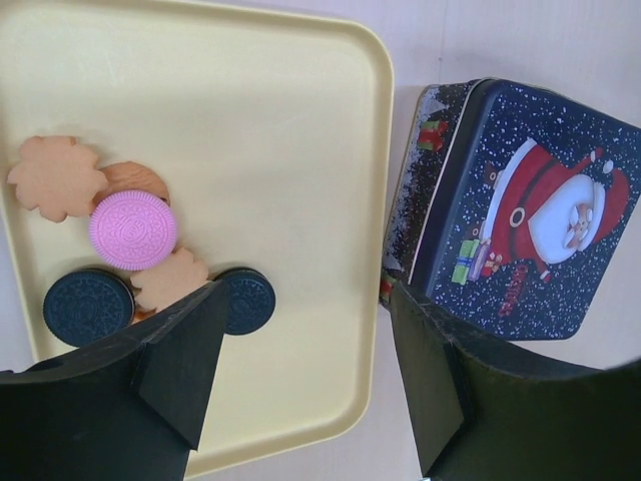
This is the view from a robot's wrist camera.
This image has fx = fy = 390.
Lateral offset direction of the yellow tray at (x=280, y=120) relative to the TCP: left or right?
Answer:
left
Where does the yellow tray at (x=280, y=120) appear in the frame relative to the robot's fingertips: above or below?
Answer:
above
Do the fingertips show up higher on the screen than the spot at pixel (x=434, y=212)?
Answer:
no
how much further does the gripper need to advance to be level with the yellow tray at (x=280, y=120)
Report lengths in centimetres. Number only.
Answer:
13.4
